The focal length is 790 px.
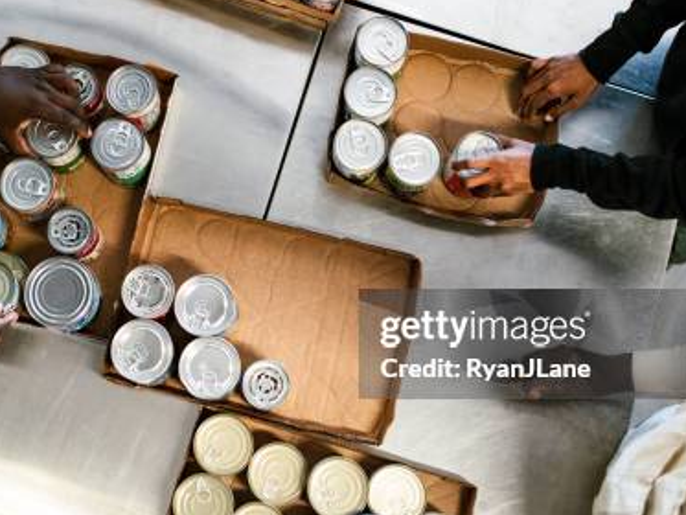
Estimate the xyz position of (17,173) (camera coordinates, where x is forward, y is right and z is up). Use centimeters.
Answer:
(130, -56, 14)

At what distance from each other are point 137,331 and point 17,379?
275mm

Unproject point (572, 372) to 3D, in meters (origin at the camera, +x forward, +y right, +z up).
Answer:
(1.54, 0.43, -0.21)

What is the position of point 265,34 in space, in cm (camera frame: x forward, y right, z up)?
(154, -15, 44)

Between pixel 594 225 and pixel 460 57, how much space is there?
16.4 inches

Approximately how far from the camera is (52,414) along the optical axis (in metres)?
1.36

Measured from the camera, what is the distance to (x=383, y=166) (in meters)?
1.48

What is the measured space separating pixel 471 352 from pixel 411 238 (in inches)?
9.5

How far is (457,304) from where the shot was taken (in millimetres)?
1514

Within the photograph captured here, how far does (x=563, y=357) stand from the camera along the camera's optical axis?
5.08 feet

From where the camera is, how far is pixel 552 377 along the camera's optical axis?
153 centimetres

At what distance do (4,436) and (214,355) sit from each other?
416 millimetres

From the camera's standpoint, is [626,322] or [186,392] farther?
[626,322]

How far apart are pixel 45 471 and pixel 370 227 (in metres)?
0.74

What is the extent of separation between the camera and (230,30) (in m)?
1.53

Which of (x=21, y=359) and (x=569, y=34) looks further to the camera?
(x=569, y=34)

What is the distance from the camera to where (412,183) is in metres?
1.44

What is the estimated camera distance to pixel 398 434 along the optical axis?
1.46 m

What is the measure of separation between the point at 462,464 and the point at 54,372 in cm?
75

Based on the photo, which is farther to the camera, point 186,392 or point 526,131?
point 526,131

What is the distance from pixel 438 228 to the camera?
1528 millimetres
